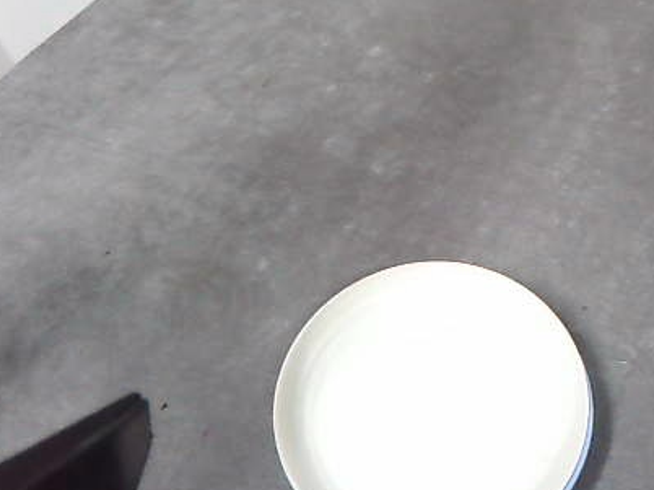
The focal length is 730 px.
the white plate located at column 576, row 466 lateral position vs fingertips:
Right by 9.3 cm.
gripper line to the white plate located at column 576, row 466, vertical (wrist cam):
Down by 21.1 cm.
forward TCP travel left to the white plate located at column 576, row 466:
25.2 cm.
